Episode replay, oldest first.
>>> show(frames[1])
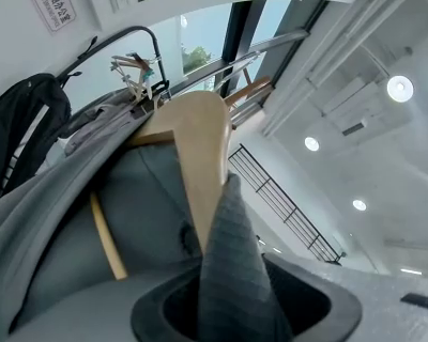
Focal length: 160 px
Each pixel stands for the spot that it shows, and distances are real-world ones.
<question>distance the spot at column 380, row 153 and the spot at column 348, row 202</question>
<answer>2.7 metres</answer>
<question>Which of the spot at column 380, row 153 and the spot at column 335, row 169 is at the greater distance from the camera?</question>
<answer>the spot at column 335, row 169</answer>
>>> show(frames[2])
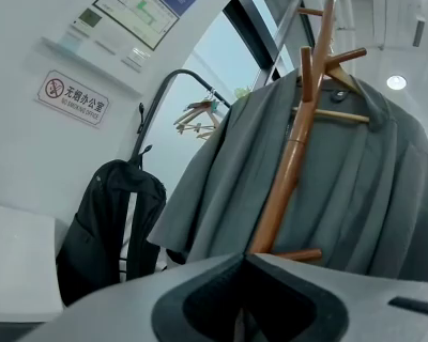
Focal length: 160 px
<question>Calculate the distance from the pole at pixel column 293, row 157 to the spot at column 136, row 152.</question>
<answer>0.6 metres</answer>
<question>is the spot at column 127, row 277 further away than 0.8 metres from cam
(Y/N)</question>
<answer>N</answer>
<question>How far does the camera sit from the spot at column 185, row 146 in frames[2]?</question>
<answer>1.1 metres</answer>
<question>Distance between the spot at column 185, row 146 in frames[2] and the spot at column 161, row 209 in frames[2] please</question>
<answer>0.6 metres</answer>
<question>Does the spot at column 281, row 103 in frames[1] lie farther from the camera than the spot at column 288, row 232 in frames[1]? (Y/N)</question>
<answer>N</answer>
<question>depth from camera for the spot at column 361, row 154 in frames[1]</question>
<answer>3.5 metres</answer>
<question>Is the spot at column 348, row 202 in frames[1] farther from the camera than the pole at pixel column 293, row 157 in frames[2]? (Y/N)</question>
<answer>Y</answer>
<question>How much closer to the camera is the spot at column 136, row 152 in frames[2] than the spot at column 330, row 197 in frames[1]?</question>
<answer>5.0 metres</answer>
